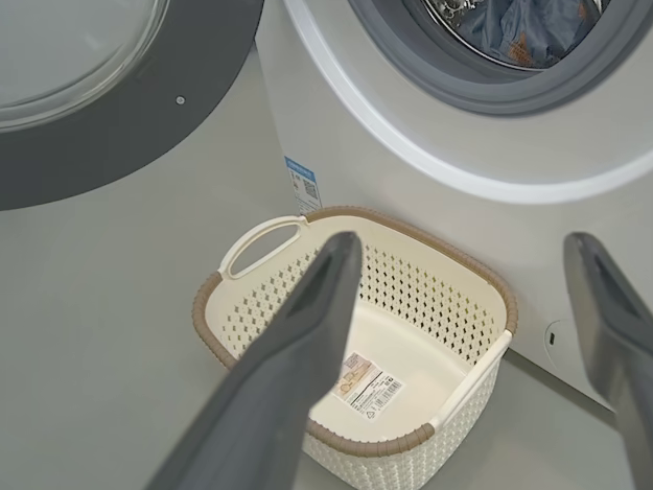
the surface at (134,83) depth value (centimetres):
51.7
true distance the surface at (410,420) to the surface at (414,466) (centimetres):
11.5
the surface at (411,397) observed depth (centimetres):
59.3
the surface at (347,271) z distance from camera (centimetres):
10.0
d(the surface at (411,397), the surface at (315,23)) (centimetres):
44.3
